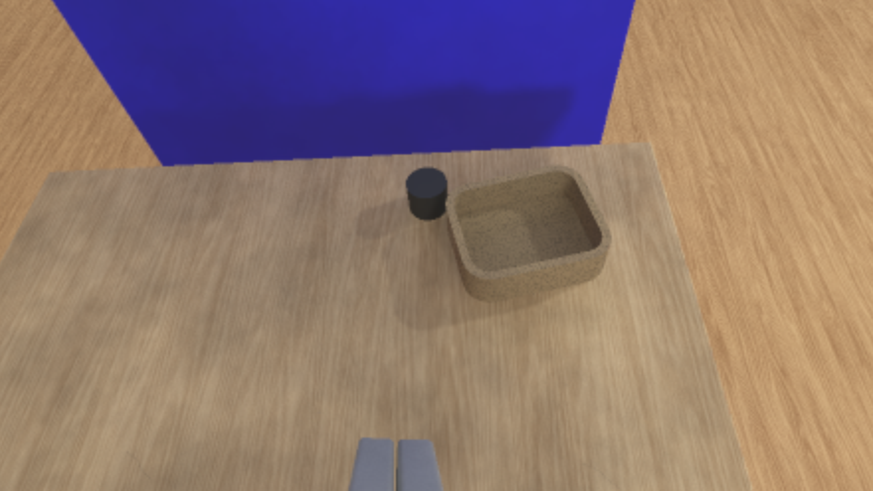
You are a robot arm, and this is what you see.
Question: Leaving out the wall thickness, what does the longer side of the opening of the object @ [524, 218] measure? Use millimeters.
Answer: 93 mm

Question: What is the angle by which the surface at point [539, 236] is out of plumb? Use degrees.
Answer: 90°

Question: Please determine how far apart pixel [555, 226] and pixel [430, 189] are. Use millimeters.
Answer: 100 mm

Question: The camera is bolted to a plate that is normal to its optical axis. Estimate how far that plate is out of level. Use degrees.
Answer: 35°

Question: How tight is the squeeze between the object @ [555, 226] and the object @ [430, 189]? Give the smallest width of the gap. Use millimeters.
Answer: 8 mm

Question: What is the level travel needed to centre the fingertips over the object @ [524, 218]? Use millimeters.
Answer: 222 mm

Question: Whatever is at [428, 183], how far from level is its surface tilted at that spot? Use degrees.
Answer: 0°

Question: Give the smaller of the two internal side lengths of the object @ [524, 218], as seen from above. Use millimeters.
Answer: 76 mm

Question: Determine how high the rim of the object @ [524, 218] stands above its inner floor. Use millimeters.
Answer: 26 mm

